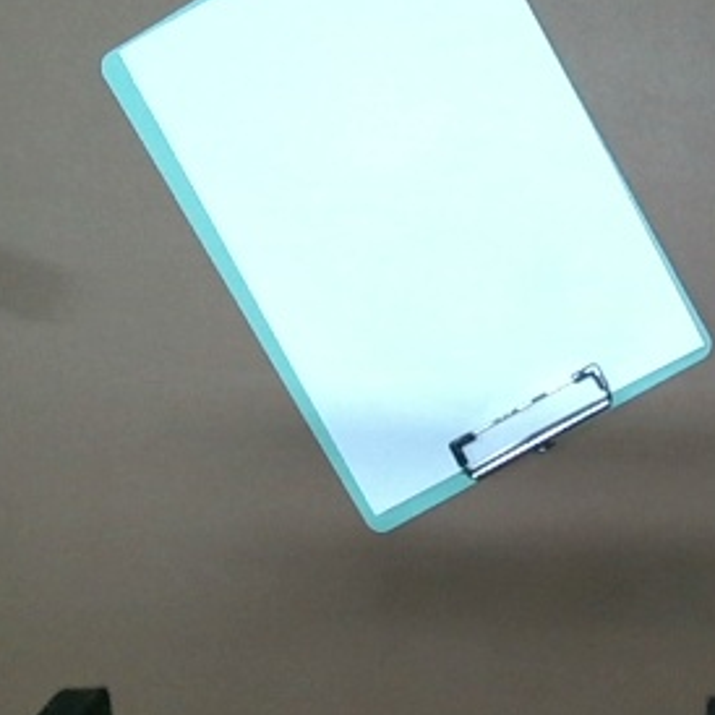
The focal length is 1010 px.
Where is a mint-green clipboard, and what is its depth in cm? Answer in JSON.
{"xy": [358, 116], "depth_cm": 55.4}
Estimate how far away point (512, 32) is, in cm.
54.7
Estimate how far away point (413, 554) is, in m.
0.582
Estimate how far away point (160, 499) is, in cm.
58.4
